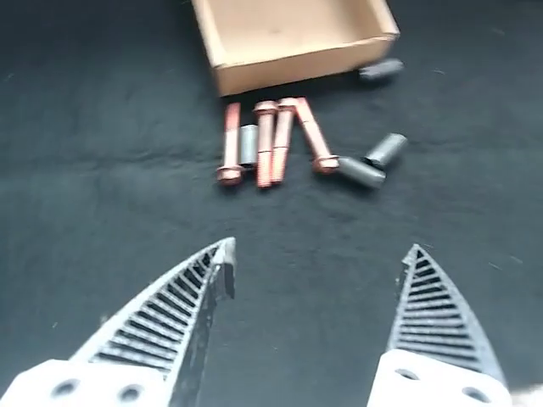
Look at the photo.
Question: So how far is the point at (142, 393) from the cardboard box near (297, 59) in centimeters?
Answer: The distance is about 33.8 centimeters.

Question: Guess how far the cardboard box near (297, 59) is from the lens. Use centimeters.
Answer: 36.1 centimeters.

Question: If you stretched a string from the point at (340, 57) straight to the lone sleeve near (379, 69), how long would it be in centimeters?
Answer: Somewhere around 4.4 centimeters.

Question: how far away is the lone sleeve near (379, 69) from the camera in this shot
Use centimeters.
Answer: That's 38.8 centimeters.

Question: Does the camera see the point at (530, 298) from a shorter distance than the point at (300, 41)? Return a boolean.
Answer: True

